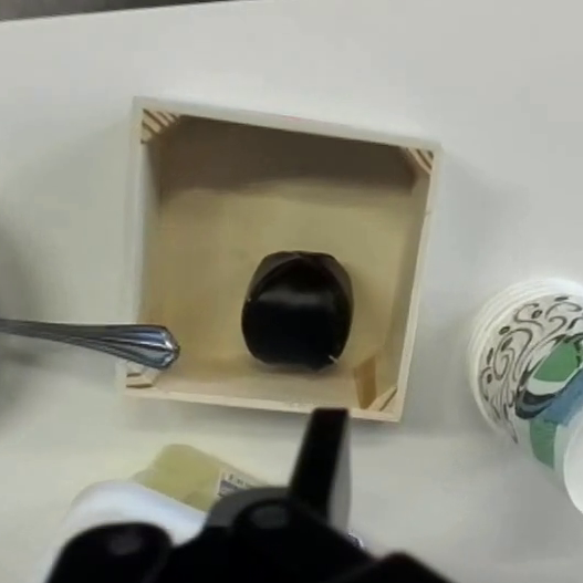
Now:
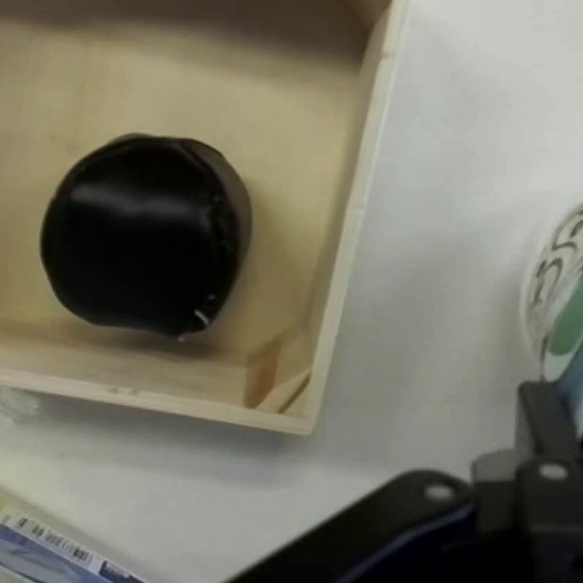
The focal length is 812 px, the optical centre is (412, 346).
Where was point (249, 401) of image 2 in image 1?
[362, 403]
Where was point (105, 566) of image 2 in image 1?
hidden
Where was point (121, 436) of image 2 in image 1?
[280, 422]
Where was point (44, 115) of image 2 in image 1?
[226, 239]
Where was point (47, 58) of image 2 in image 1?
[226, 207]
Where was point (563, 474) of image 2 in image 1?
on the gripper
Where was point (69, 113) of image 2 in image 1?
[240, 237]
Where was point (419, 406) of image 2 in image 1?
[461, 392]
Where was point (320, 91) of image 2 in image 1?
[387, 209]
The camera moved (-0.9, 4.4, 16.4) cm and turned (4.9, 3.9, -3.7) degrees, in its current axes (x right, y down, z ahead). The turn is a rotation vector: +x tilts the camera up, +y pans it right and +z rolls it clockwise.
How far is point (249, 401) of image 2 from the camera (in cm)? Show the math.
Same point in image 1: (362, 403)
Lens distortion: small
Corrected for the turn = (362, 403) rotated by (-4.9, -3.9, 3.7) degrees = (300, 469)
Shift in y = 469 − 401 = 68 px
Pixels from centre = 469 − 346 = 123 px
Depth = (focal length × move down − pixels from centre × move ahead) / shift = (812 × 4.4 − 123 × 16.4) / 68 = (3572.8 − 2017.2) / 68 = 1555.6 / 68 = 22.9 cm
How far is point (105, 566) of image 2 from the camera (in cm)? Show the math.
Same point in image 1: hidden, so can't triangulate
Depth ≈ 26.6 cm
